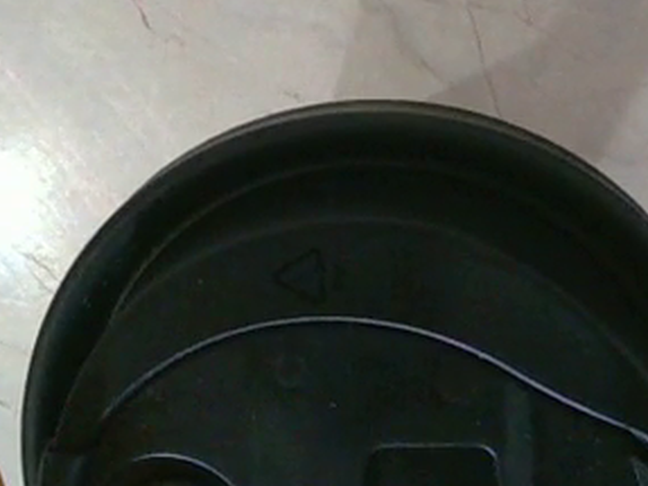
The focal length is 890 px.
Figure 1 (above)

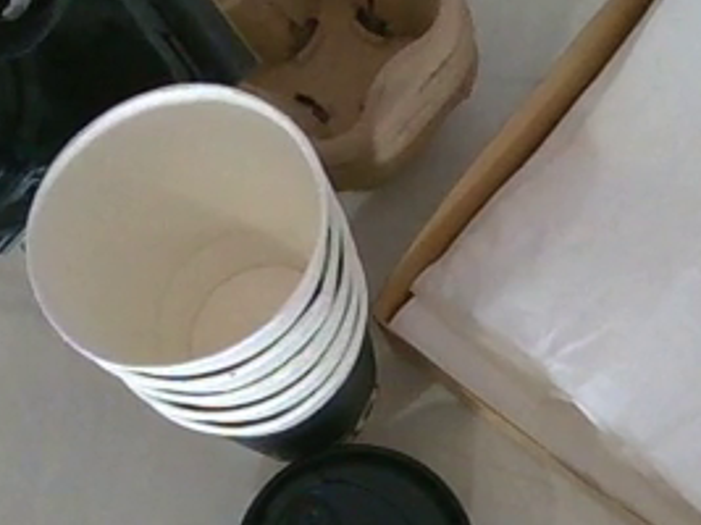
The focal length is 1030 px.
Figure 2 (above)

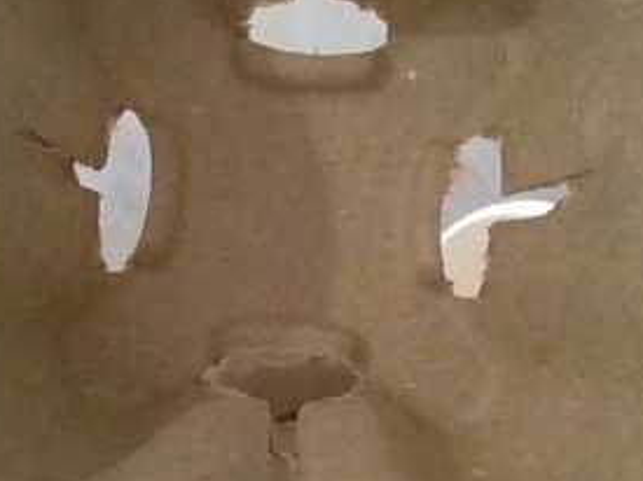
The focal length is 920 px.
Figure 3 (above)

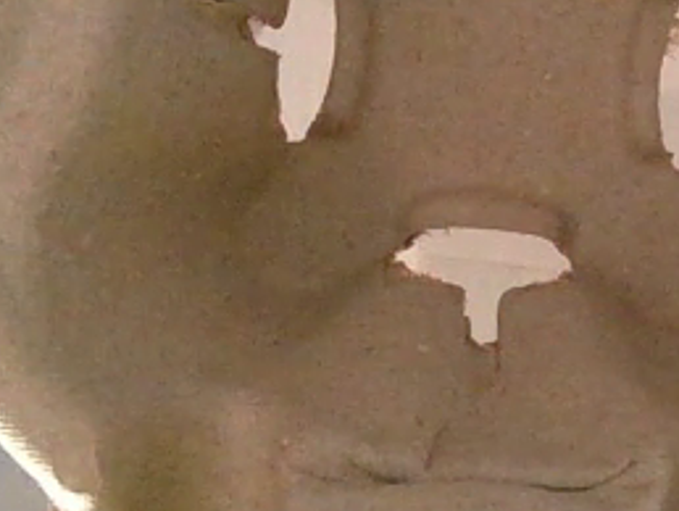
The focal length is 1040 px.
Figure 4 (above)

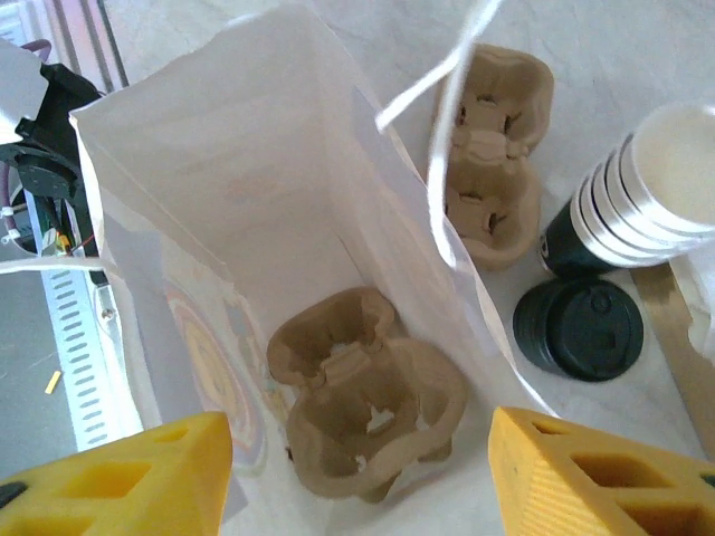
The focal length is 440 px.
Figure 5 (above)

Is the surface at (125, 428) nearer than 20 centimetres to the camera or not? No
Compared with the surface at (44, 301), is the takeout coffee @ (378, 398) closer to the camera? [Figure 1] Yes
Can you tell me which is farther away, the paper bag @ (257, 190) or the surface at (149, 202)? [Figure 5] The paper bag @ (257, 190), by depth.
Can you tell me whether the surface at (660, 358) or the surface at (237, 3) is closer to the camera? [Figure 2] The surface at (660, 358), it seems.
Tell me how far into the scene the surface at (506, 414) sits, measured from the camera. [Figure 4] About 10.6 centimetres.
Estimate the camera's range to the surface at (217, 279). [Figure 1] About 9.1 centimetres.
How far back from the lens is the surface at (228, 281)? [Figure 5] Maybe 38.2 centimetres.
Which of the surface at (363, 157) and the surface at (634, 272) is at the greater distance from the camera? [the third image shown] It's the surface at (363, 157).
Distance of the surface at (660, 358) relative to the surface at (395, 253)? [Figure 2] I get 14.1 centimetres.
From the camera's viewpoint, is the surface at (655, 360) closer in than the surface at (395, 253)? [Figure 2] Yes
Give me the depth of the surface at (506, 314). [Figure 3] Depth: 12.0 centimetres.
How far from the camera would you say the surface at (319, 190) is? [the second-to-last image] Close to 13.3 centimetres.
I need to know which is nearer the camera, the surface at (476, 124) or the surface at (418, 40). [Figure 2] The surface at (418, 40) is closer.
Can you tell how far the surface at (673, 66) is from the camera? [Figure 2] Roughly 42.9 centimetres.
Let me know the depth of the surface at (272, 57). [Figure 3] 13.2 centimetres, roughly.
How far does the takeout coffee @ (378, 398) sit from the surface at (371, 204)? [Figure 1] Around 2.0 centimetres, point to point.
